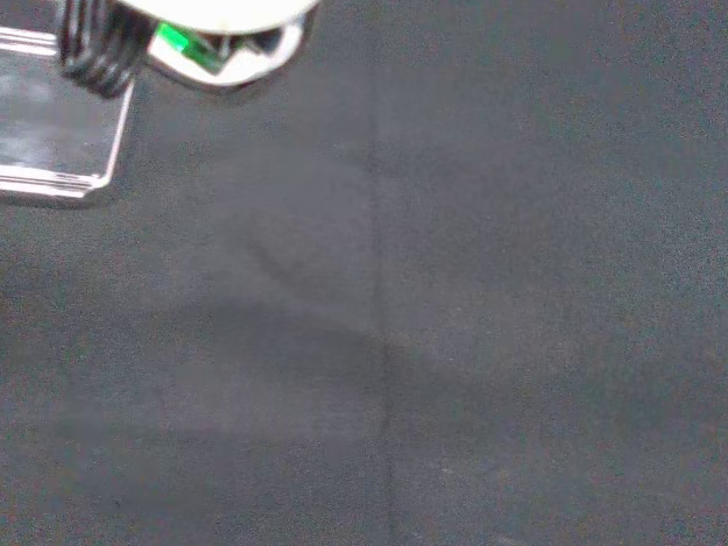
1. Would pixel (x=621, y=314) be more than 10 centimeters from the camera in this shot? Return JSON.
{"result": true}
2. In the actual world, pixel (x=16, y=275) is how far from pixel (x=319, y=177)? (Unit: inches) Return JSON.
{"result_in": 5.7}
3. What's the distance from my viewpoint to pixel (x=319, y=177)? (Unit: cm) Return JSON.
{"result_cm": 35.8}
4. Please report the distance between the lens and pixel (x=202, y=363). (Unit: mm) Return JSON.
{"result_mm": 289}
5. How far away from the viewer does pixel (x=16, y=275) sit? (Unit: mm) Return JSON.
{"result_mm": 296}
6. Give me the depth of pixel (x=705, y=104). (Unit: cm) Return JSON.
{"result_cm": 45.6}
